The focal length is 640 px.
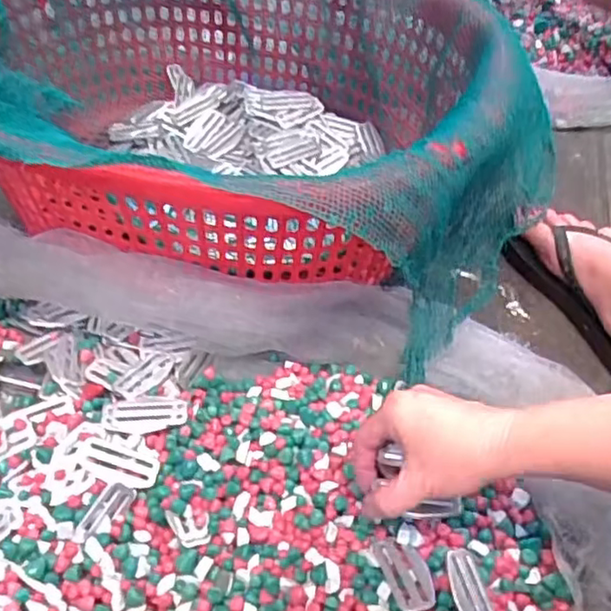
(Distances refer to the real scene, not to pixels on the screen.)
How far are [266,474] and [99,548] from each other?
0.432ft

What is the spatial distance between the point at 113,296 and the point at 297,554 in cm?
25.1

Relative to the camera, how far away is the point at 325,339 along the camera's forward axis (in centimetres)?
58.2

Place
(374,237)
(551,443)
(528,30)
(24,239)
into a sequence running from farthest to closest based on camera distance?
1. (528,30)
2. (24,239)
3. (374,237)
4. (551,443)

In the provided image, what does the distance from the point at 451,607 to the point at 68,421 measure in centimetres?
31.0

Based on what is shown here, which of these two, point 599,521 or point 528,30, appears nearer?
point 599,521

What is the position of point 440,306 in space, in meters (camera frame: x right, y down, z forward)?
(0.123, 0.001, 0.584)

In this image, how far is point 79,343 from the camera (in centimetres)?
56.0

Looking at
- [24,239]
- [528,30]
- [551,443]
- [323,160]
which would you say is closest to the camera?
[551,443]

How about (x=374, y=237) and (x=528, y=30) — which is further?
(x=528, y=30)

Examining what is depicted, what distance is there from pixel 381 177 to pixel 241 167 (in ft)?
0.948

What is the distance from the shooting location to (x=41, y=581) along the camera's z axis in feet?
1.389

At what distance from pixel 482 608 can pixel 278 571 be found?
0.138 meters

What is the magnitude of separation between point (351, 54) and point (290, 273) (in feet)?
1.037

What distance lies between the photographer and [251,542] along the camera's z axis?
464mm

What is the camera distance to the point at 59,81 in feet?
2.302

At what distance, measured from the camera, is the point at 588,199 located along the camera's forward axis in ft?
2.516

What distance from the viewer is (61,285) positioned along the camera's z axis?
527mm

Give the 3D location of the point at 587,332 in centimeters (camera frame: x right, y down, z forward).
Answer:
(27.1, 2.6, 62.1)

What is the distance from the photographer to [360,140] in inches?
28.71

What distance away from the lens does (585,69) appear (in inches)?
34.67

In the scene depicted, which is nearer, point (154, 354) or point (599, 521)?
point (599, 521)

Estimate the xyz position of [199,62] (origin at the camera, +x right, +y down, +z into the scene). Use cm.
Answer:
(-12.8, -29.2, 76.4)
